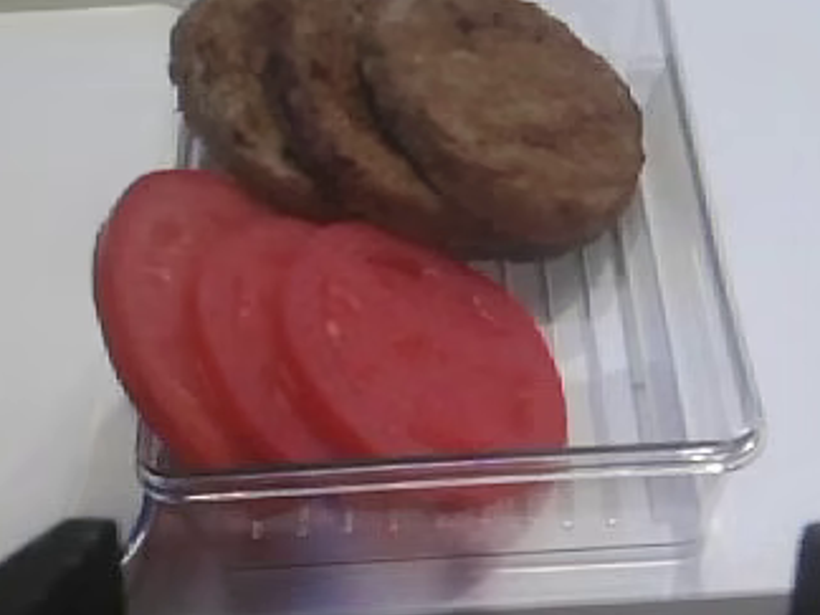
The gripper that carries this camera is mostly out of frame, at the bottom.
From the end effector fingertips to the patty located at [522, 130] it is 21.7 centimetres.
